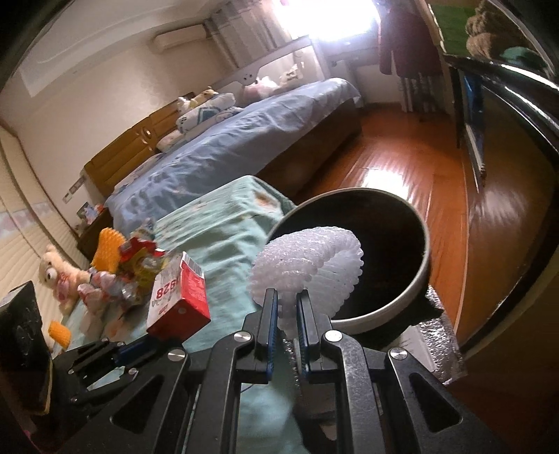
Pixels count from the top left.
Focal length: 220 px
The point at 181,291 — depth? No need to be exact.
Answer: 15 centimeters.
distance from camera to the point at 260,282? No need to be exact.
Answer: 13 centimeters.
Give me the direct distance from the point at 181,291 to the point at 130,267. No need to be exact.
Answer: 21 centimeters.
What's the depth of the point at 204,317 in this frame? No need to be exact.
Answer: 15 centimeters.
Camera-to-point at 332,221 range? No need to be exact.
Answer: 32 centimeters.
What's the straight distance from the point at 260,282 over to the point at 407,171? No need to be exact.
Answer: 119 centimeters.
Please report the distance between the lens and the point at 407,171. No need to be exact.
Answer: 101 centimeters.
